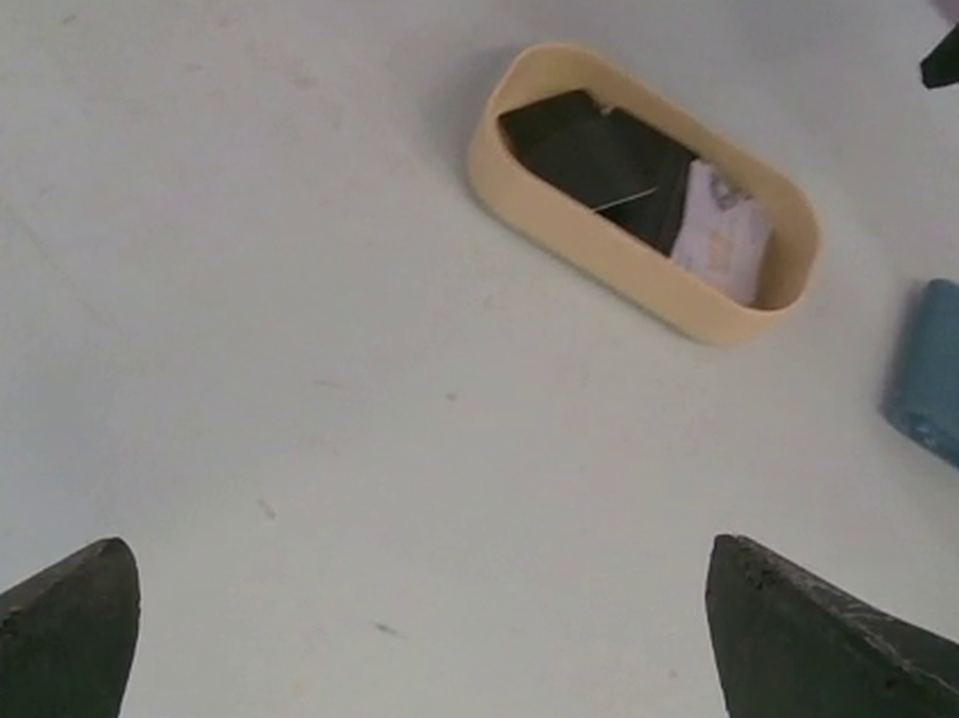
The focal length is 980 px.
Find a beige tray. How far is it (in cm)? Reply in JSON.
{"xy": [556, 69], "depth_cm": 51.9}
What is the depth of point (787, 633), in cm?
11.6
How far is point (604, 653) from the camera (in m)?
0.43
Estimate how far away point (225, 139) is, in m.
0.47
